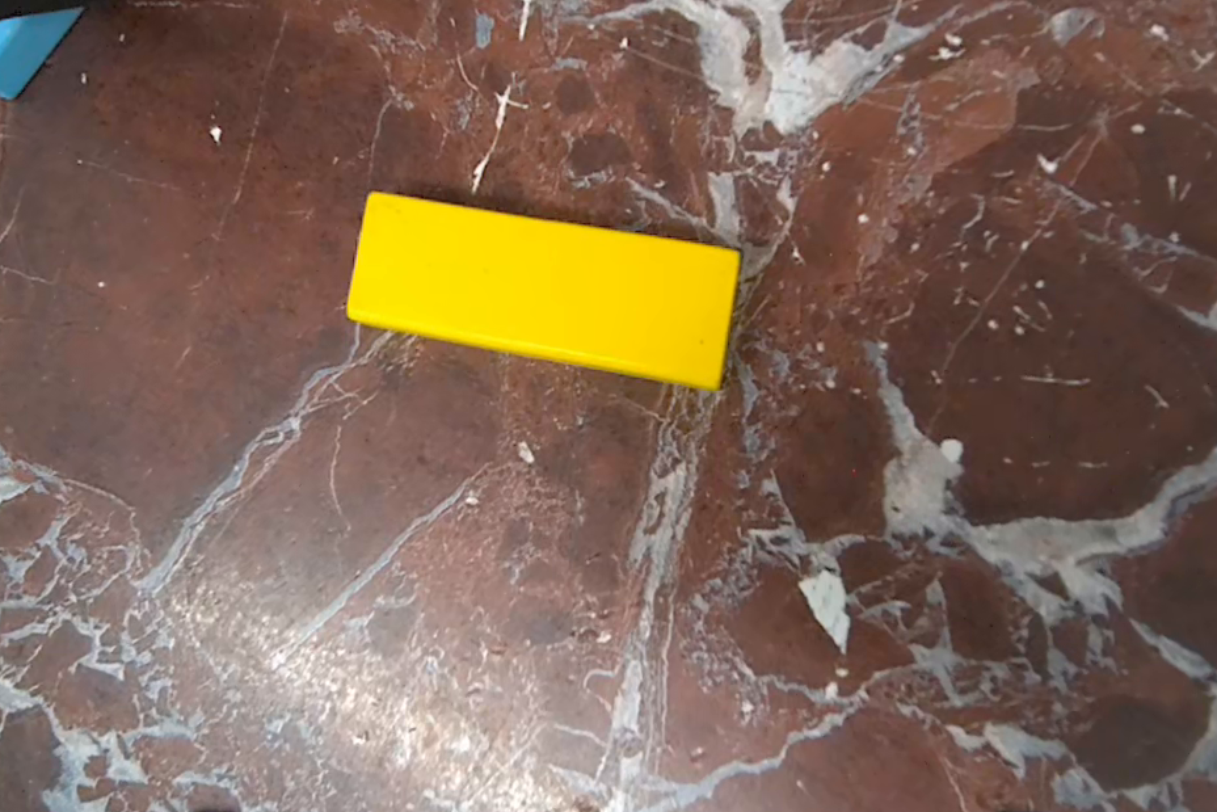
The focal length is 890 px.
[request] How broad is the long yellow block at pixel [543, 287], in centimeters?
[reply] about 3.0 centimeters
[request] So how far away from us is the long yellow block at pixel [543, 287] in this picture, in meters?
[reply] about 0.207 meters
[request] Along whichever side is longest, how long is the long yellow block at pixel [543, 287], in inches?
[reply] about 3.6 inches
